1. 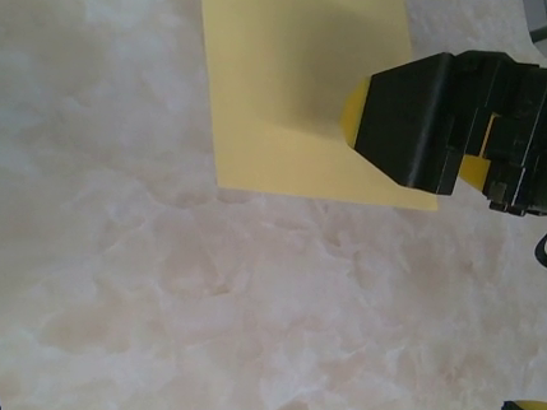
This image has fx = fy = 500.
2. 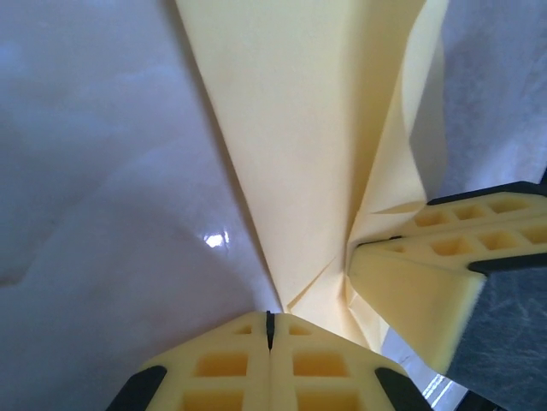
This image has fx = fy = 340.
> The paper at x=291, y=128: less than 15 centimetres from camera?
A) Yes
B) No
A)
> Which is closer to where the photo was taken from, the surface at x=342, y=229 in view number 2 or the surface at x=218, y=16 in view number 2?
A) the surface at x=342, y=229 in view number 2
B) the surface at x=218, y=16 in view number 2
B)
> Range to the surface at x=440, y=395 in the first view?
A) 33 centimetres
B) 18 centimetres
A)
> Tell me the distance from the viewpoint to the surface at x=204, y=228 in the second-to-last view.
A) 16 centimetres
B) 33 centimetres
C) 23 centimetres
C)
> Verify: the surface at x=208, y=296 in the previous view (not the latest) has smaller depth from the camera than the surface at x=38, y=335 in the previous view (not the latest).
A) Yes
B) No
B)
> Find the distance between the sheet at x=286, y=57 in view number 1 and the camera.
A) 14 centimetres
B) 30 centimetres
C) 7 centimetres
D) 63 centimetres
B)
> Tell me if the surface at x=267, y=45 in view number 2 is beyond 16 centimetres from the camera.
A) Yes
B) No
B)
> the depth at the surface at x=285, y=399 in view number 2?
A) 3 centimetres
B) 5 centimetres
B)
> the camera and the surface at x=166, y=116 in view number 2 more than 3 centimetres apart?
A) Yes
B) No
A)
